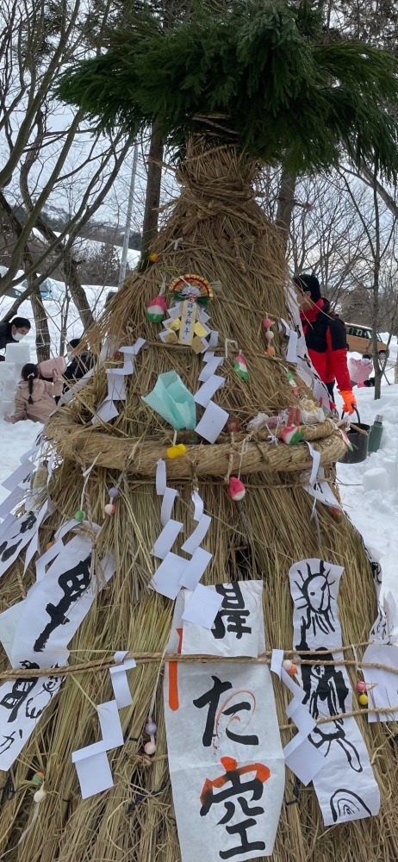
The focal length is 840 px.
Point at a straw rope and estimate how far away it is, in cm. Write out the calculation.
Position in the image: (195, 453)
Opposite edges: (58, 451), (342, 453)
Span in pixels = √((342 - 58)² + (453 - 451)²) = 284 px
Actual span ≈ 86.3 cm
Distance from the camera = focal length × actual span / span in pixels = 840 × 86.3 / 284 = 255.3 cm
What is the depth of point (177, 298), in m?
2.738
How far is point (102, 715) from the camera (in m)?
2.391
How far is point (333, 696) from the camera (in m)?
2.534
